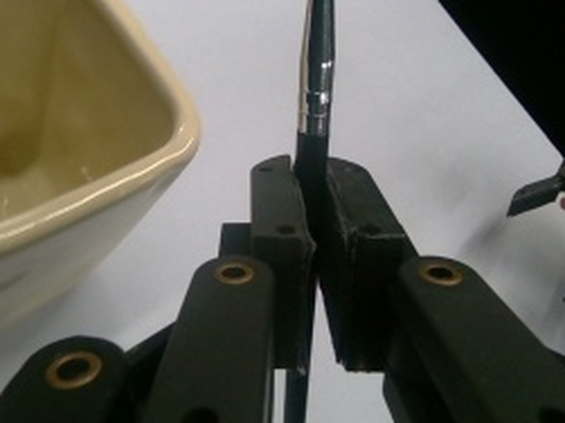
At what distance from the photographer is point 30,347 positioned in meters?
0.19

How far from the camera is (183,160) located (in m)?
0.13

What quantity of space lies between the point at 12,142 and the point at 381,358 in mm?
177

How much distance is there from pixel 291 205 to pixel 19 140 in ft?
0.50

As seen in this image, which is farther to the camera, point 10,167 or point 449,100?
point 449,100

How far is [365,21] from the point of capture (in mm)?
456

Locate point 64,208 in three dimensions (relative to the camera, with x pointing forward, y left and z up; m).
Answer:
(0.104, 0.048, 0.001)

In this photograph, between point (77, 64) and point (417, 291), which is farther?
point (77, 64)

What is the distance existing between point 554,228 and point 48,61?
1.573ft

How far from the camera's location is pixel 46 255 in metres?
0.12

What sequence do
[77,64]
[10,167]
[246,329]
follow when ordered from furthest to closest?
[10,167], [77,64], [246,329]

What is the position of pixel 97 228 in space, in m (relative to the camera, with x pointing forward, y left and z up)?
(0.129, 0.050, -0.005)

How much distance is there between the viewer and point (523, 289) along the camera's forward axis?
16.19 inches

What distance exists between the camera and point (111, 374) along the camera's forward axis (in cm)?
5.7

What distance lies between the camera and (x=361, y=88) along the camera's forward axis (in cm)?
40.1

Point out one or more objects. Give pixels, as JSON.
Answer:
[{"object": "stick", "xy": [318, 68]}]

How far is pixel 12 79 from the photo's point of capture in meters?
0.17

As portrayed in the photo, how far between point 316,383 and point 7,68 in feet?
0.66
